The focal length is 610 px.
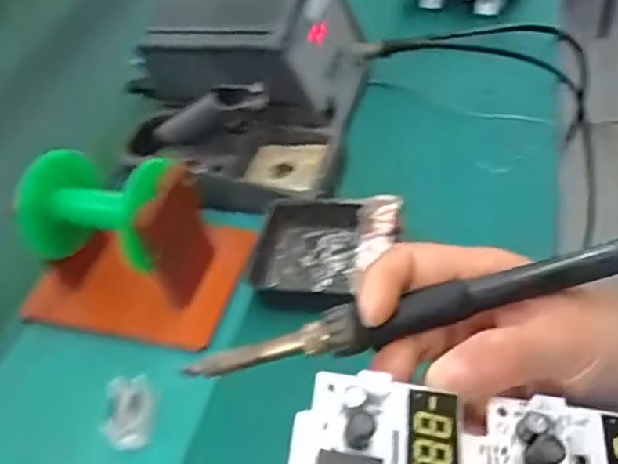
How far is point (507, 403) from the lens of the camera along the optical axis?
214mm

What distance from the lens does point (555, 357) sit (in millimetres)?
215

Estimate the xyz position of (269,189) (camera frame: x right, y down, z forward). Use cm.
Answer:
(-2.8, -3.1, 44.3)

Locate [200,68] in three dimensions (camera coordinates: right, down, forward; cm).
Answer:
(-8.2, -12.4, 46.9)

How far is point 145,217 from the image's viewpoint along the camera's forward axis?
35.0 centimetres

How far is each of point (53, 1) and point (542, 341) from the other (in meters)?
1.007

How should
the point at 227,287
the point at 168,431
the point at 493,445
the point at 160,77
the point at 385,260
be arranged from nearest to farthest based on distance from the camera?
the point at 493,445
the point at 385,260
the point at 168,431
the point at 227,287
the point at 160,77

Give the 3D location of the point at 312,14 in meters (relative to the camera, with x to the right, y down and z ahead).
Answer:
(0.003, -0.167, 0.472)

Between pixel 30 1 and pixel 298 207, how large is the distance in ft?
2.651

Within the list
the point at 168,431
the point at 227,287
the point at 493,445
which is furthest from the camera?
the point at 227,287

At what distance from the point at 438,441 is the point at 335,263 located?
24.0cm

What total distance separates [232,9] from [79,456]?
0.324m

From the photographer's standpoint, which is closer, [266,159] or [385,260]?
[385,260]

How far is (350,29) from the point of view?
0.526 m

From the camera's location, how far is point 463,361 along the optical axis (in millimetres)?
212

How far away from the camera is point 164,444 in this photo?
0.341m

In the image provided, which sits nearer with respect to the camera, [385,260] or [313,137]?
[385,260]

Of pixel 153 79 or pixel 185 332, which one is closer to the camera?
pixel 185 332

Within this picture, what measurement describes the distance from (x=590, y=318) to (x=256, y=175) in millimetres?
294

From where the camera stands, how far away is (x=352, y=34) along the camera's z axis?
20.80 inches

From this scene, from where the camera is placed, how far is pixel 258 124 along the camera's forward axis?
48.1 centimetres

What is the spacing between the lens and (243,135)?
1.587ft

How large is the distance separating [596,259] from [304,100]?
28.5 centimetres
